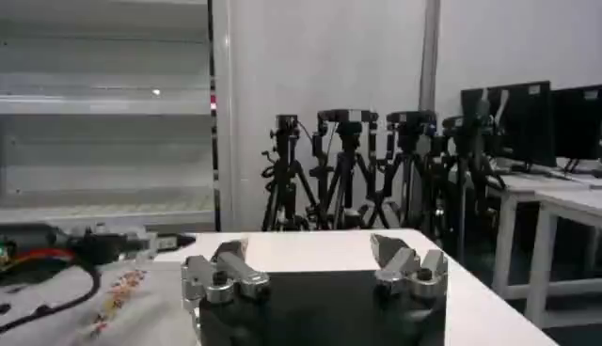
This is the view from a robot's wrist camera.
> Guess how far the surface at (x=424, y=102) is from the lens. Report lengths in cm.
about 176.9 centimetres
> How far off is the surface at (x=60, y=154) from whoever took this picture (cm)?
about 131.2 centimetres
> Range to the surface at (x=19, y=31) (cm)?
about 125.2 centimetres
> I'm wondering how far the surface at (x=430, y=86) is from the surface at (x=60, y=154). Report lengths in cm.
about 185.1 centimetres
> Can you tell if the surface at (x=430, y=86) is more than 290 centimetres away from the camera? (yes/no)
no
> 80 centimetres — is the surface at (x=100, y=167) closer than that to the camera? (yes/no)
no
